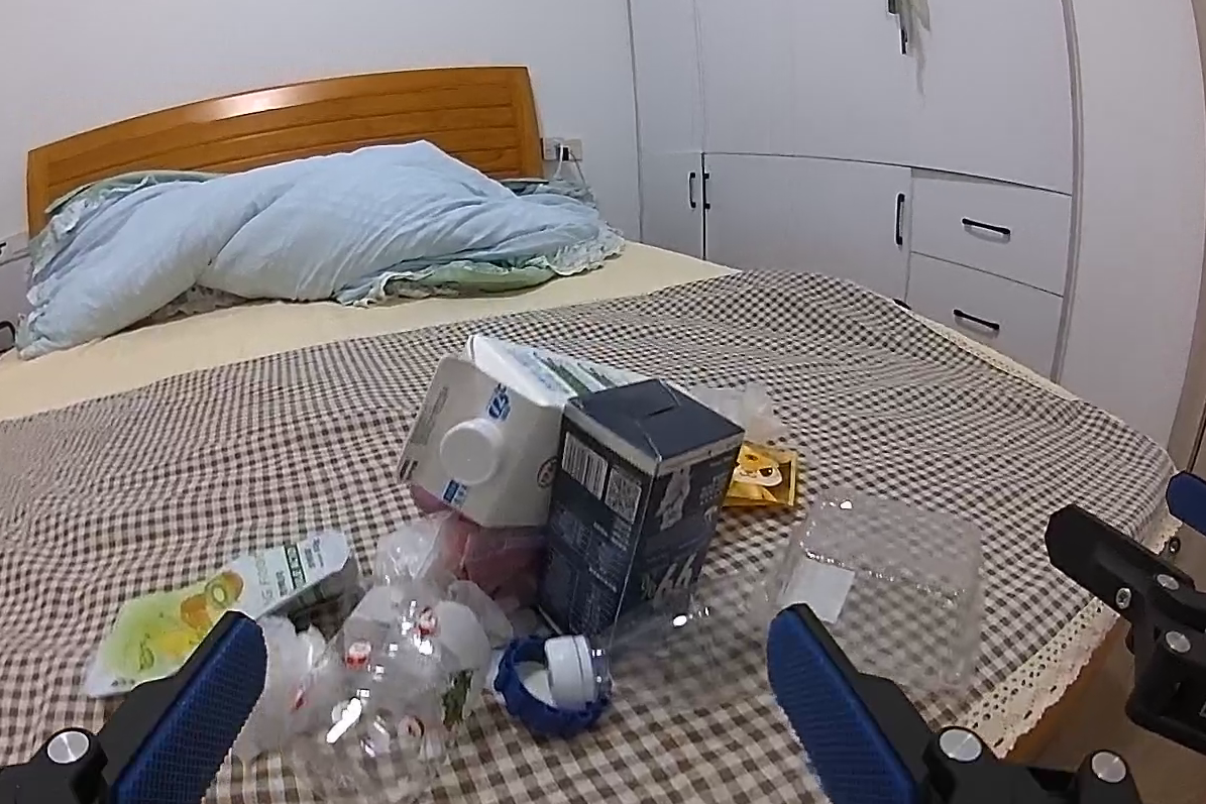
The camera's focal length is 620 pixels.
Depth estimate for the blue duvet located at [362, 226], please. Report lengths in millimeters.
Along the camera's viewing axis, the blue duvet located at [362, 226] is 1159 mm out.
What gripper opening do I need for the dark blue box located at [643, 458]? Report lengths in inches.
Edge to edge, the dark blue box located at [643, 458] spans 3.1 in.
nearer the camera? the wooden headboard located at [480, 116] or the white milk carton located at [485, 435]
Of the white milk carton located at [485, 435] and the wooden headboard located at [480, 116], the one nearer the lens is the white milk carton.
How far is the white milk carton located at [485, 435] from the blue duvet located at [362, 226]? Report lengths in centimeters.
The direct distance between the white milk carton located at [485, 435] and the blue duvet located at [362, 226] works out to 102.7 cm.
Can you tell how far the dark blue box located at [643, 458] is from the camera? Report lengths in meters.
The distance between the lens and the dark blue box located at [643, 458] is 0.241 m.
